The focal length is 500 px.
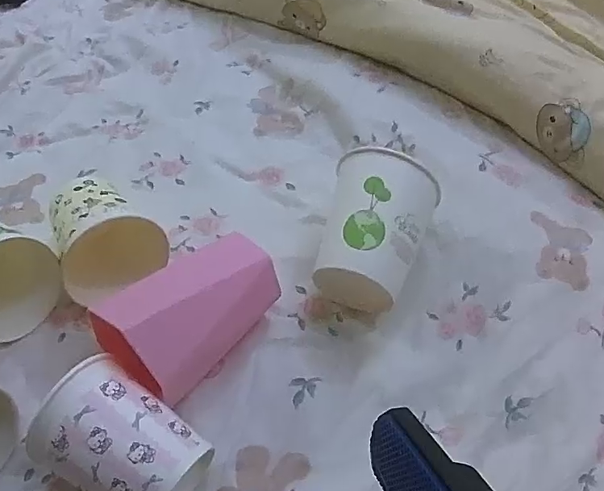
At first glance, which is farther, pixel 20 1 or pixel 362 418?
pixel 20 1

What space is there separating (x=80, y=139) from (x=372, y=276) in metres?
0.30

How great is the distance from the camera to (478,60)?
1.273 ft

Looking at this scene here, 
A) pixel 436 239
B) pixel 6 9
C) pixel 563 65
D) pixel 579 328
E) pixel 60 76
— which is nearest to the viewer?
pixel 579 328

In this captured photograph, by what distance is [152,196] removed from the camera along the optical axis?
36.9 cm

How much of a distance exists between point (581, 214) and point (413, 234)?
0.547ft

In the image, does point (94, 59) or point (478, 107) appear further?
point (94, 59)

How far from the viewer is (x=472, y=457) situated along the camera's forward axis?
0.24 meters

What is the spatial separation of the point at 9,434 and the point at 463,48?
44.8 cm

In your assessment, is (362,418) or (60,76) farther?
(60,76)

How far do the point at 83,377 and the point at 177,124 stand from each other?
283 mm

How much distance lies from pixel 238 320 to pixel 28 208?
221mm

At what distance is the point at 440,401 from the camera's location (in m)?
0.27

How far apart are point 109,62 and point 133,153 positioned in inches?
6.94

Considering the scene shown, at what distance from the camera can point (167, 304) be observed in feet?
0.78

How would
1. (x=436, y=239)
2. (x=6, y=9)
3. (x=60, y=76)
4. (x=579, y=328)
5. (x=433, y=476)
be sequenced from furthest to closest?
(x=6, y=9) → (x=60, y=76) → (x=436, y=239) → (x=579, y=328) → (x=433, y=476)

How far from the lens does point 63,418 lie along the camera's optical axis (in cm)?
19.2

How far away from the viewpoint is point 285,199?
37.0 centimetres

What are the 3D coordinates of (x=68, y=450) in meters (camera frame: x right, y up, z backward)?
(-0.100, -0.092, -0.188)

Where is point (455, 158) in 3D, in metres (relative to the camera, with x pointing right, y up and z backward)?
(0.125, 0.068, -0.380)

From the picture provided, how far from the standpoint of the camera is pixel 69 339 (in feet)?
0.93

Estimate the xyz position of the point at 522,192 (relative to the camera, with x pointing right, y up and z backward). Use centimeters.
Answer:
(17.4, 4.2, -35.8)

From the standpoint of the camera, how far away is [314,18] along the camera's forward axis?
0.48 meters
